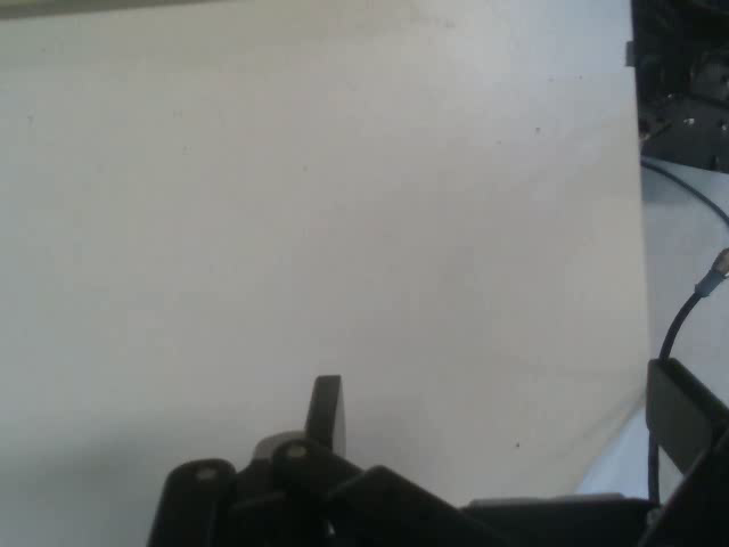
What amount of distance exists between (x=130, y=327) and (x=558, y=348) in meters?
0.228

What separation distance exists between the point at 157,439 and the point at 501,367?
18.6 centimetres

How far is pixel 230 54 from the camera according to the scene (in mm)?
345

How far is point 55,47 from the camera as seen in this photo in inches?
13.16

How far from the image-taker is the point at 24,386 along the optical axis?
34.5 centimetres

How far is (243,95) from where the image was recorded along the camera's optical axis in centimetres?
34.8

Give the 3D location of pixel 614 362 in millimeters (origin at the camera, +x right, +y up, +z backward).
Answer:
(139, -50, -386)

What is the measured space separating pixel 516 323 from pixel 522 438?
6.4cm

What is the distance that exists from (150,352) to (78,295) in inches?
1.78

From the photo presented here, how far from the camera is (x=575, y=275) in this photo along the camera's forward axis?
0.379 m

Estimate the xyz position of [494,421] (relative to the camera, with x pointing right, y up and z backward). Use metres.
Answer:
(0.071, -0.082, -0.379)

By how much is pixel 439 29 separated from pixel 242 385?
211 mm

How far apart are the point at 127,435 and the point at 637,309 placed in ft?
0.924

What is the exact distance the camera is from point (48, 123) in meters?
0.337

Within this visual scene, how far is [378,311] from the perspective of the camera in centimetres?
36.6

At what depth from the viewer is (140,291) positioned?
13.75 inches

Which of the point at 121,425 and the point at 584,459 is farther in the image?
the point at 584,459

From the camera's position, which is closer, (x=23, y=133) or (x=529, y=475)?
(x=23, y=133)

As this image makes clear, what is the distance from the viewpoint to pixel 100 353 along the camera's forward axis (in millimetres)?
349

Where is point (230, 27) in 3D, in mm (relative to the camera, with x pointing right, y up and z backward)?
(-67, 122, -344)
